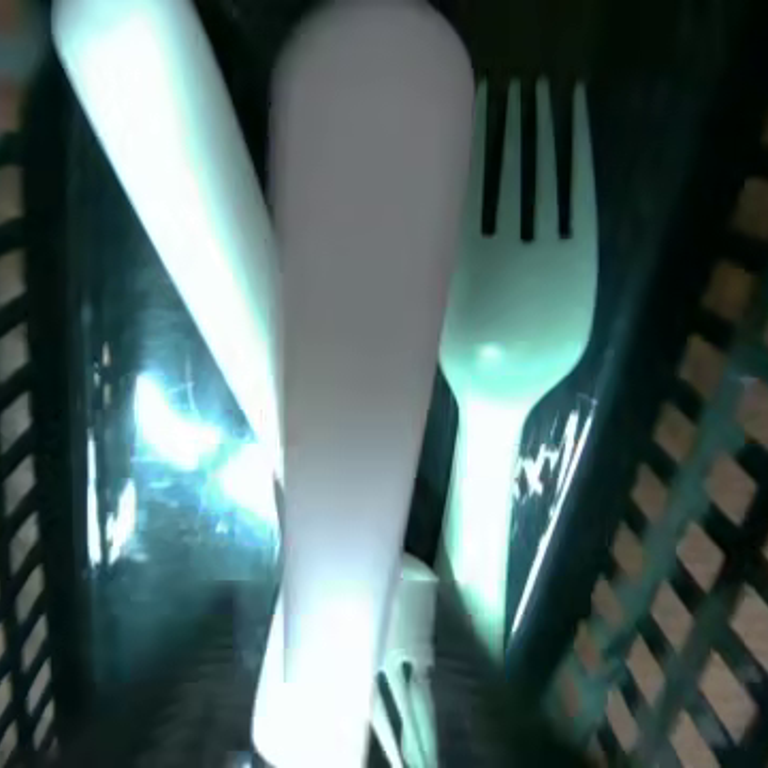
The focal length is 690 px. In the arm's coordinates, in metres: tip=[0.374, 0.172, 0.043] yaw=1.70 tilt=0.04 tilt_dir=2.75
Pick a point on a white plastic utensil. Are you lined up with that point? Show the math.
White plastic utensil: at (521, 295)
Going straight down, the gripper lands at: (326, 611)
Error right in the image ~ 0.034 m
Error up in the image ~ 0.037 m
Image right, in the arm's axes = (cos(yaw), sin(yaw)) = (cos(1.70), sin(1.70)) = (-0.129, 0.992)
Image up, in the arm's axes = (-sin(yaw), cos(yaw)) = (-0.992, -0.129)
Move = error right * image right + error up * image up = 0.034 * (-0.129, 0.992) + 0.037 * (-0.992, -0.129) = (-0.041, 0.029) m
New position = tip + move = (0.374, 0.172) + (-0.041, 0.029) = (0.333, 0.201) m
Length of the move = sqrt((-0.041)**2 + 0.029**2) = 0.050 m
Lined up (within 0.02 m)? 0.050 >= 0.02, so no
